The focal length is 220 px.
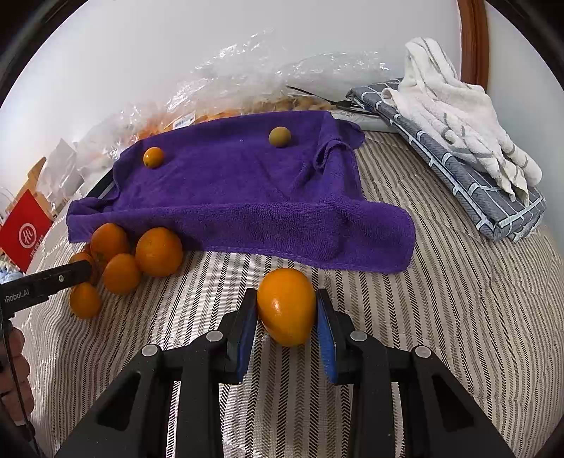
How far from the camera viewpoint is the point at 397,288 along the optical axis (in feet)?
0.40

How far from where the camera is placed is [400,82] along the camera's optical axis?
0.27 m

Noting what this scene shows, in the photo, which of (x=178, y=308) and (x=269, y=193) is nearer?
(x=178, y=308)

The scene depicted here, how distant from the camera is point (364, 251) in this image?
13.0cm

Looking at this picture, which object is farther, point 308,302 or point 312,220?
point 312,220

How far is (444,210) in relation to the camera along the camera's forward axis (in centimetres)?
16.1

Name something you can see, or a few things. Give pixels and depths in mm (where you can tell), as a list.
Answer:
- orange (286,305): 96 mm
- towel (247,197)

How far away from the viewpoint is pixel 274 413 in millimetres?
84

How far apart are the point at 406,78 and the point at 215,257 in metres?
0.41

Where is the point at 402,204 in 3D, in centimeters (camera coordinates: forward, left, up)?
(17.1, -10.2, 3.1)

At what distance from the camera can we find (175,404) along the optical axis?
0.08 m

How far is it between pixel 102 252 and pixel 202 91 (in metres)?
0.35

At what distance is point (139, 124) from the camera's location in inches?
12.58

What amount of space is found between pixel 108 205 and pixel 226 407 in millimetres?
285

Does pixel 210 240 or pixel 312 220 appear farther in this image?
pixel 210 240

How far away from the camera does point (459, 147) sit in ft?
0.51

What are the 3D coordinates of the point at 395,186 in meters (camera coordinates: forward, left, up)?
(0.189, -0.107, 0.052)

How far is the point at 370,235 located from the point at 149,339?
16.1cm
